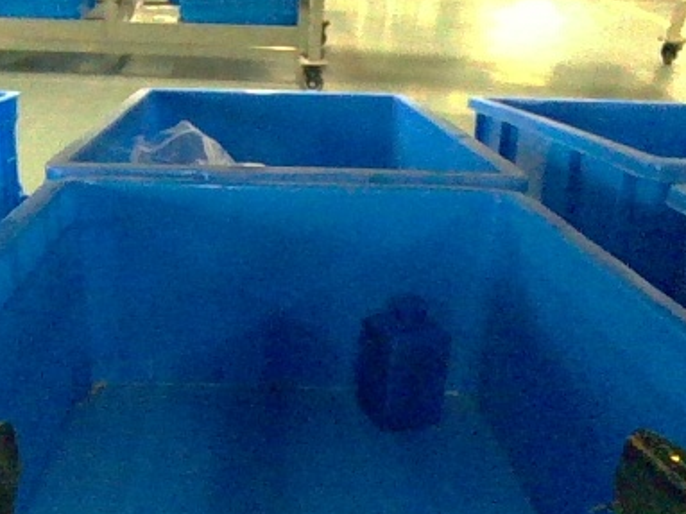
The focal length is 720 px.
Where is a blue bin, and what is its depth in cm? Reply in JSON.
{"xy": [369, 129], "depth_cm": 94.2}
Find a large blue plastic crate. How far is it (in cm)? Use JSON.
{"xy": [600, 160], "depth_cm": 60.2}
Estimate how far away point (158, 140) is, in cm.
77.3
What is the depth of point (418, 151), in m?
0.80
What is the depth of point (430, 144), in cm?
75.1
